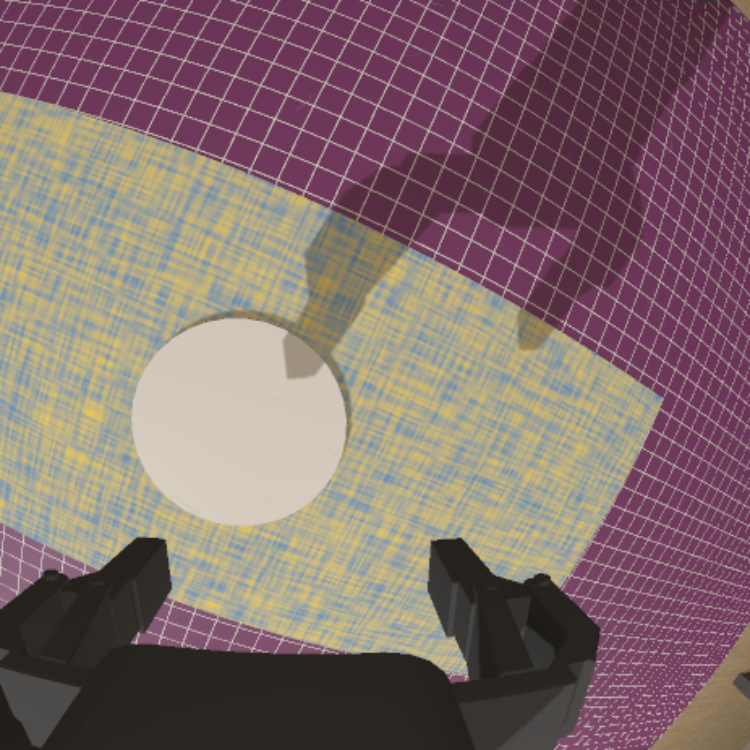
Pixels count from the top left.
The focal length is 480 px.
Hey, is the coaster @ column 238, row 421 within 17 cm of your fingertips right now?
Yes.

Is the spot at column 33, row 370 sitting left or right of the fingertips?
That's left.

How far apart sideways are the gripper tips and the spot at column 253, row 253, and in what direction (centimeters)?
2.2 cm left, approximately.

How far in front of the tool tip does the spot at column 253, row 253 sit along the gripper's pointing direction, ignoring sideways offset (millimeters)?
About 65 mm along the axis.

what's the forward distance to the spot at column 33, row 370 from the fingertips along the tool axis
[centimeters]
About 6.0 cm.

